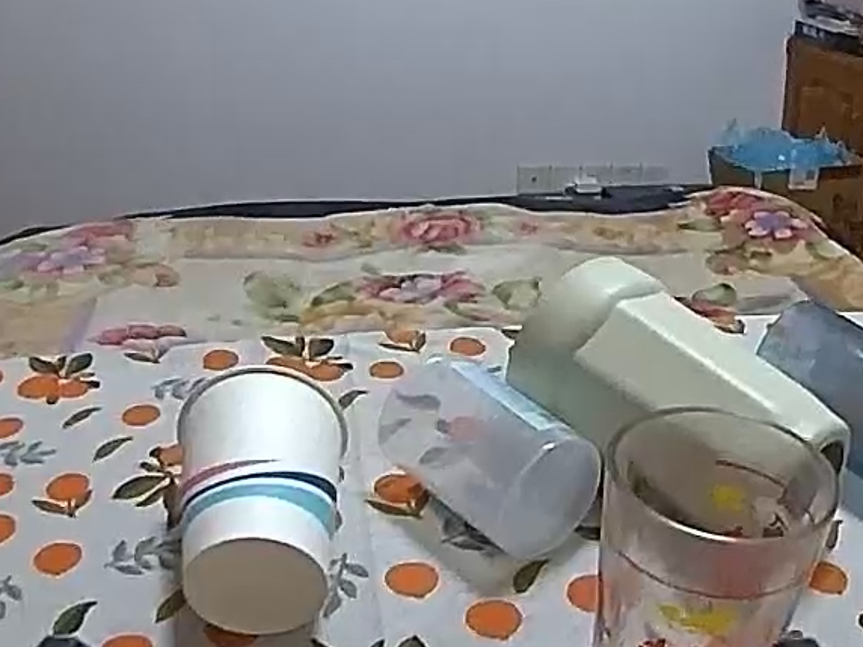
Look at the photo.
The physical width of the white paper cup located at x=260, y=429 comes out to 0.056 m.
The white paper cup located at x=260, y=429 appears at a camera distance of 0.336 m.
